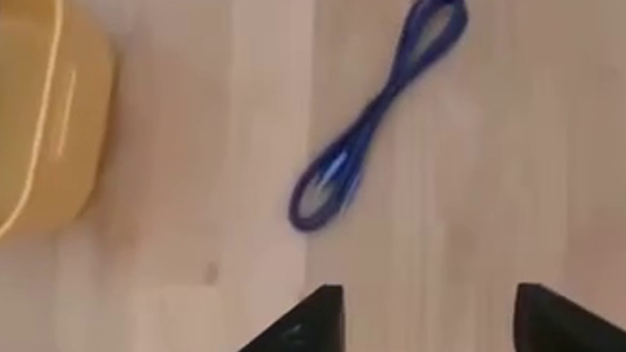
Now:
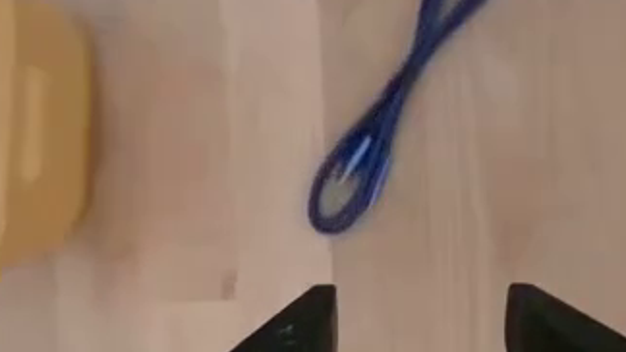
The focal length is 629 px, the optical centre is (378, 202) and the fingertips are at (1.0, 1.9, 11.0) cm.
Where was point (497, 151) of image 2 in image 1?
[452, 170]
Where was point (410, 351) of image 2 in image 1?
[367, 338]
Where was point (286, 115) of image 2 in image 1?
[277, 128]
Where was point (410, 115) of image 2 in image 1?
[381, 136]
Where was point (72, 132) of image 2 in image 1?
[94, 125]
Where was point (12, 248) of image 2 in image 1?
[30, 217]
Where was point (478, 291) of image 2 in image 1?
[428, 287]
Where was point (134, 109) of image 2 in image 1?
[145, 114]
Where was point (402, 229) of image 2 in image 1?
[368, 230]
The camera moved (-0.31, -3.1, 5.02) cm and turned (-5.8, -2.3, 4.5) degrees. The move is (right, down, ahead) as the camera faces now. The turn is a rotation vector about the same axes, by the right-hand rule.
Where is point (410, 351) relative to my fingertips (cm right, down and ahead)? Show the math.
Same point in image 1: (367, 338)
Lens distortion: small
Without the rotation = (367, 338) rotated by (5.8, 2.3, -4.5) degrees = (400, 272)
Parallax in y = 272 - 351 = -79 px
Pixels from centre = 272 - 202 = 70 px
Depth = (focal length * move down - pixels from centre * move ahead) / parallax = (629 * (-3.1) - 70 * 5.02) / (-79) = (-1949.9 - 351.4) / (-79) = -2301.3 / (-79) = 29.1 cm
Right of the camera = (x - centre x) * depth / focal length = (410 - 378) * 29.1 / 629 = 1.5 cm
Down from the camera = (y - centre y) * depth / focal length = (351 - 202) * 29.1 / 629 = 6.9 cm
Offset = (right, down, depth) - fingertips = (1.5, 6.9, 29.1) - (1.0, 1.9, 11.0) = (0.5, 5.0, 18.1) cm
Would the fingertips close on that exact spot? no
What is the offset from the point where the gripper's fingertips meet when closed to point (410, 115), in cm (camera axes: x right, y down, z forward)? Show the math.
Same point in image 1: (381, 136)
Lens distortion: small
Without the rotation = (381, 136) rotated by (5.8, 2.3, -4.5) degrees = (399, 70)
Parallax in y = 70 - 115 = -45 px
Pixels from centre = 70 - 202 = -132 px
Depth = (focal length * move down - pixels from centre * move ahead) / parallax = (629 * (-3.1) - (-132) * 5.02) / (-45) = (-1949.9 - (-662.64)) / (-45) = -1287.26 / (-45) = 28.6 cm
Right of the camera = (x - centre x) * depth / focal length = (410 - 378) * 28.6 / 629 = 1.5 cm
Down from the camera = (y - centre y) * depth / focal length = (115 - 202) * 28.6 / 629 = -4.0 cm
Offset = (right, down, depth) - fingertips = (1.5, -4.0, 28.6) - (1.0, 1.9, 11.0) = (0.5, -5.9, 17.6) cm
Would the fingertips close on that exact spot? no
